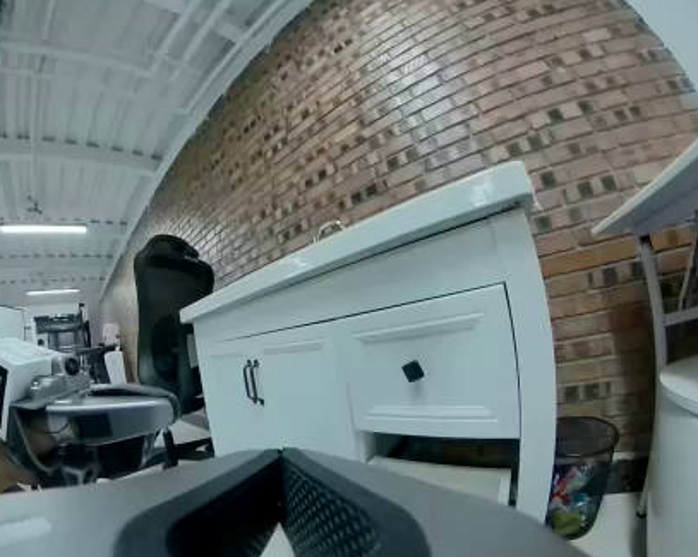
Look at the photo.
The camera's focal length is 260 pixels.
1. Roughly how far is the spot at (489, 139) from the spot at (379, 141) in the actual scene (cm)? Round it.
39
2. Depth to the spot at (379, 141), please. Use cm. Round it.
99
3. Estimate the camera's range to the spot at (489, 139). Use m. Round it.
0.78
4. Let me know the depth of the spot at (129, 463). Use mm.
142
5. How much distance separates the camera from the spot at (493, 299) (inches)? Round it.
14
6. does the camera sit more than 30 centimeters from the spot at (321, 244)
Yes
